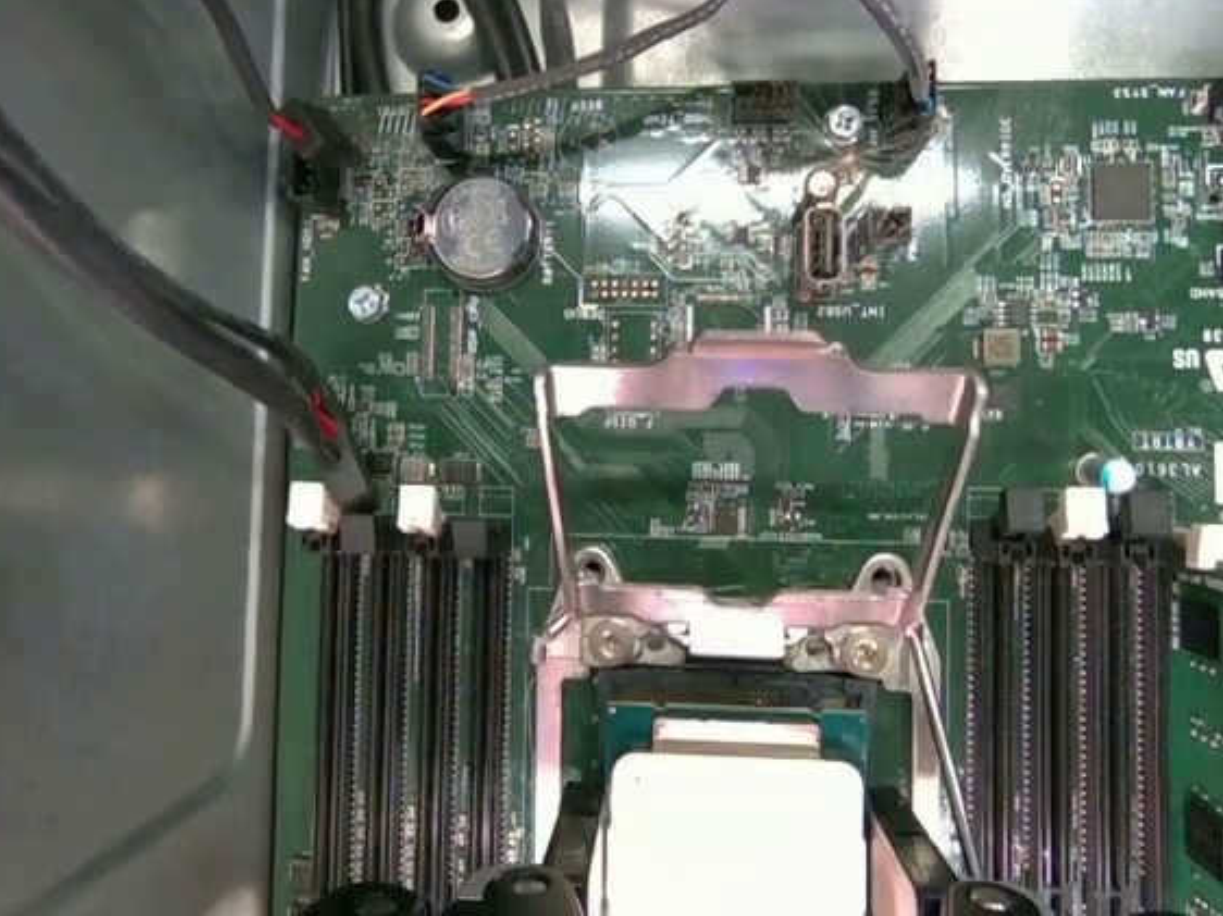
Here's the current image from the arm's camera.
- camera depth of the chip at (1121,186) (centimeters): 16.3
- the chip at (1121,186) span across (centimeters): 1.1
